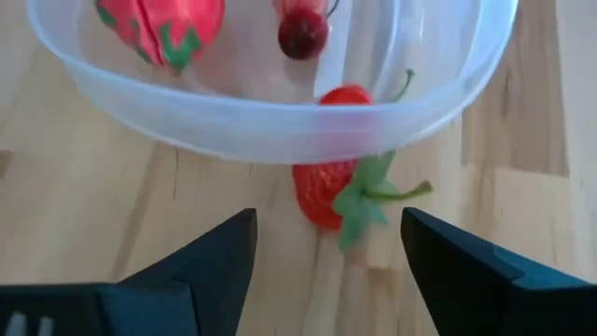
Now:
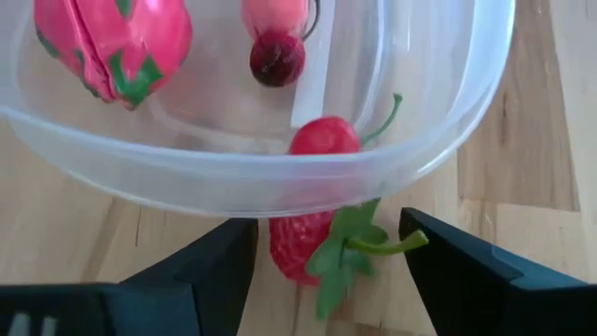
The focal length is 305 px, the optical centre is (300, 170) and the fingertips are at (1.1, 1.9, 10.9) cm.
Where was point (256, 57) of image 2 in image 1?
[284, 33]
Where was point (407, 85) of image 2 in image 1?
[418, 64]
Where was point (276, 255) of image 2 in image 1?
[302, 201]
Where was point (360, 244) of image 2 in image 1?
[376, 193]
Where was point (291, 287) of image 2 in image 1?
[312, 233]
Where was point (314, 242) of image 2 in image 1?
[337, 189]
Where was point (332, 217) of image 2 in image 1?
[353, 168]
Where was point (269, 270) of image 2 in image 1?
[293, 217]
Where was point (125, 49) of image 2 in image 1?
[172, 21]
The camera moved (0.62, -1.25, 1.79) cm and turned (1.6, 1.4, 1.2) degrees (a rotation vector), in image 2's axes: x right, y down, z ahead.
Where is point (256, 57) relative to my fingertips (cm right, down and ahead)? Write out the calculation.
Same point in image 1: (284, 33)
Lens distortion: small
Corrected for the turn = (284, 33) rotated by (-1.6, -1.4, -1.2) degrees = (274, 43)
Parallax in x = 274 - 256 = 18 px
Pixels from centre = 274 - 300 = -26 px
Depth = (focal length · move right - pixels from centre · move ahead) / parallax = (305 · 0.62 - (-26) · 1.79) / 18 = (189.1 - (-46.54)) / 18 = 235.64 / 18 = 13.1 cm
Right of the camera = (x - centre x) · depth / focal length = (256 - 300) · 13.1 / 305 = -1.9 cm
Down from the camera = (y - centre y) · depth / focal length = (57 - 170) · 13.1 / 305 = -4.9 cm
From the fingertips = (right, down, depth) - fingertips = (-1.9, -4.9, 13.1) - (1.1, 1.9, 10.9) = (-3.0, -6.8, 2.2) cm
Between the fingers? no
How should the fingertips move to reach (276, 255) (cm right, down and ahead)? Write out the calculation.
Same point in image 1: (302, 201)
Lens distortion: small
Corrected for the turn = (302, 201) rotated by (-1.6, -1.4, -1.2) degrees = (295, 210)
Parallax in y = 210 - 255 = -45 px
Pixels from centre = 210 - 170 = 40 px
Depth = (focal length · move down - pixels from centre · move ahead) / parallax = (305 · (-1.25) - 40 · 1.79) / (-45) = (-381.25 - 71.6) / (-45) = -452.85 / (-45) = 10.1 cm
Right of the camera = (x - centre x) · depth / focal length = (276 - 300) · 10.1 / 305 = -0.8 cm
Down from the camera = (y - centre y) · depth / focal length = (255 - 170) · 10.1 / 305 = 2.8 cm
From the fingertips = (right, down, depth) - fingertips = (-0.8, 2.8, 10.1) - (1.1, 1.9, 10.9) = (-1.9, 0.9, -0.8) cm
Between the fingers? yes
